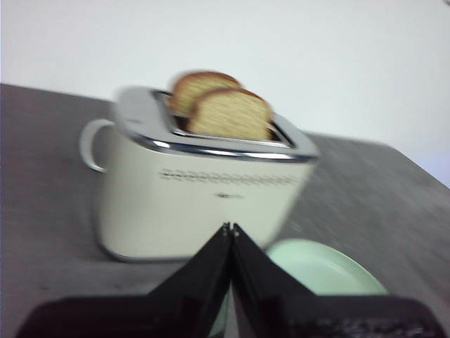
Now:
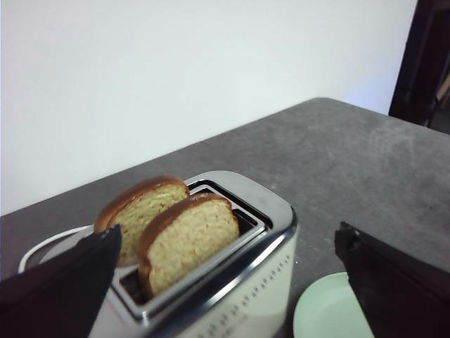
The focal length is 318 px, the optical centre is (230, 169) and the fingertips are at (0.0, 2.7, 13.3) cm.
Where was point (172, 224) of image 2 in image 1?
[225, 95]
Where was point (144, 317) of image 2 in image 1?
[175, 133]
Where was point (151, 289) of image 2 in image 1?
[187, 128]
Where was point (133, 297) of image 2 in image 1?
[174, 123]
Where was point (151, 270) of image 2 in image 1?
[194, 117]
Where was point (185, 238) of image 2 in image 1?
[229, 114]
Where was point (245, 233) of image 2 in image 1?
[270, 140]
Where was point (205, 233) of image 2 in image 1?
[243, 122]
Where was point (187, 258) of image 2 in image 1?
[222, 130]
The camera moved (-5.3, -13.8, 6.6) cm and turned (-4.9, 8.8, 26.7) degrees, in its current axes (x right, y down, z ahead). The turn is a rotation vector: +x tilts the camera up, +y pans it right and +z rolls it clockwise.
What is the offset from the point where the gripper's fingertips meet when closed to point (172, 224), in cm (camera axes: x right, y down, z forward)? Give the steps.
Match in image 1: (225, 95)
Lens distortion: small
Corrected for the turn = (225, 95) rotated by (4.9, -8.8, -26.7) degrees = (136, 87)
Disparity in y = 87 − 224 = -137 px
Pixels from centre = 87 − 169 = -82 px
Depth = (focal length × move down − pixels from centre × move ahead) ÷ disparity = (318 × (-13.8) − (-82) × 6.6) ÷ (-137) = (-4388.4 − (-541.2)) ÷ (-137) = -3847.2 ÷ (-137) = 28.1 cm
Right of the camera = (x − centre x) × depth ÷ focal length = (172 − 230) × 28.1 ÷ 318 = -5.1 cm
Down from the camera = (y − centre y) × depth ÷ focal length = (224 − 169) × 28.1 ÷ 318 = 4.9 cm
From the fingertips = (right, down, depth) − fingertips = (-5.1, 4.9, 28.1) − (0.0, 2.7, 13.3) = (-5.1, 2.2, 14.8) cm
Between the fingers? no
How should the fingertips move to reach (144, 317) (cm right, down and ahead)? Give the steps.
Match in image 1: (175, 133)
Lens distortion: small
Corrected for the turn = (175, 133) rotated by (4.9, -8.8, -26.7) degrees = (106, 146)
Disparity in y = 146 − 317 = -171 px
Pixels from centre = 146 − 169 = -23 px
Depth = (focal length × move down − pixels from centre × move ahead) ÷ disparity = (318 × (-13.8) − (-23) × 6.6) ÷ (-171) = (-4388.4 − (-151.8)) ÷ (-171) = -4236.6 ÷ (-171) = 24.8 cm
Right of the camera ≈ -6.6 cm
Down from the camera ≈ 11.4 cm
From the fingertips = (right, down, depth) − fingertips = (-6.6, 11.4, 24.8) − (0.0, 2.7, 13.3) = (-6.6, 8.7, 11.5) cm
Between the fingers? no
